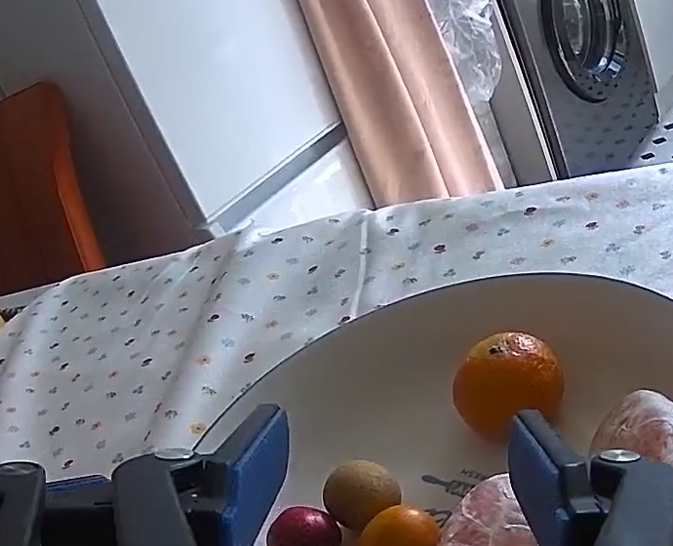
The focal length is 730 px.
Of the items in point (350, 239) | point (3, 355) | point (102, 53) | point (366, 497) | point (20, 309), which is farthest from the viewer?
point (102, 53)

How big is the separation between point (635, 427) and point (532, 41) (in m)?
1.500

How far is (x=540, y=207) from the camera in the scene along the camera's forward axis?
15.88 inches

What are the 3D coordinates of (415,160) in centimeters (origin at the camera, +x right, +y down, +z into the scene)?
(13.9, -19.8, 126.5)

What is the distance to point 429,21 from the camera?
1238 mm

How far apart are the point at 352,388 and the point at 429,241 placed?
155mm

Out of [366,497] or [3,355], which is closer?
[366,497]

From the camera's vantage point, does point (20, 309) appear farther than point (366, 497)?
Yes

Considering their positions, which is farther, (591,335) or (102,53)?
(102,53)

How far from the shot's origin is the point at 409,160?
1268mm

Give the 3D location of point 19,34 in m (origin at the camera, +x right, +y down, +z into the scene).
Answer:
(-0.558, -0.407, 1.137)

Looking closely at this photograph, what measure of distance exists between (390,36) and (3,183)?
732 mm

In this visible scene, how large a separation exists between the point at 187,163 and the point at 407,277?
719 millimetres

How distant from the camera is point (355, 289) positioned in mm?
411

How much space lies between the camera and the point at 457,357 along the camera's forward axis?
0.934 ft

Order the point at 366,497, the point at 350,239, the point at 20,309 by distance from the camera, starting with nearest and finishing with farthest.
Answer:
the point at 366,497 < the point at 350,239 < the point at 20,309

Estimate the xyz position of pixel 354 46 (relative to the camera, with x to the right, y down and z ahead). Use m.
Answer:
(0.027, -0.383, 1.192)

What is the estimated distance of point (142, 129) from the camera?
1032 mm

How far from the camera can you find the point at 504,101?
158.3 cm

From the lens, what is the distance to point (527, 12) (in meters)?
1.528

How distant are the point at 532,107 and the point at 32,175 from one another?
106.7cm

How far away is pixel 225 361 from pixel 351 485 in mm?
166

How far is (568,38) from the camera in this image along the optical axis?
1.634m
